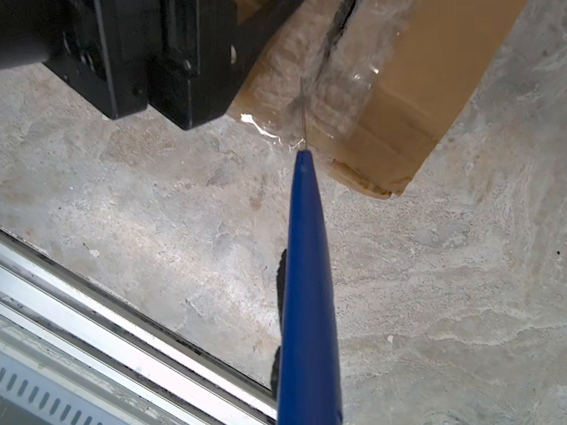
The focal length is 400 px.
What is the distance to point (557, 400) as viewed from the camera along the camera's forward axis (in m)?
0.360

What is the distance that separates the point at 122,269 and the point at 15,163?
0.118 m

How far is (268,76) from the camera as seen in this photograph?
0.630ft

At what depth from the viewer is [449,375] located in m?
0.361

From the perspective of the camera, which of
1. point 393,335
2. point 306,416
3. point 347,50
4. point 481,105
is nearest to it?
point 306,416

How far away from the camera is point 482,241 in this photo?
0.343 metres

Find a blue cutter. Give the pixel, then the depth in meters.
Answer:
(309, 297), 0.097 meters

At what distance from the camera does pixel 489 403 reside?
0.363 m

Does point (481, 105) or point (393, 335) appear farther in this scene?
point (393, 335)

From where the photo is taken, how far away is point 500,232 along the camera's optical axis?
13.45 inches

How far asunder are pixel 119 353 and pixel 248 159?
0.671 ft

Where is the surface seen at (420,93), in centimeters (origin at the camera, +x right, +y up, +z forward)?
(6.1, 4.8, 17.9)

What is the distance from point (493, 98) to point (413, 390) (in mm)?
253

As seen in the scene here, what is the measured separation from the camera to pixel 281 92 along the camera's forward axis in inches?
7.59

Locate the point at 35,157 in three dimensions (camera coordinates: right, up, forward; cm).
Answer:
(-20.5, 4.1, 35.1)

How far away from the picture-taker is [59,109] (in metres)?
0.344

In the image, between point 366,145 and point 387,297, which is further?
point 387,297

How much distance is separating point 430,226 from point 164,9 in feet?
0.906
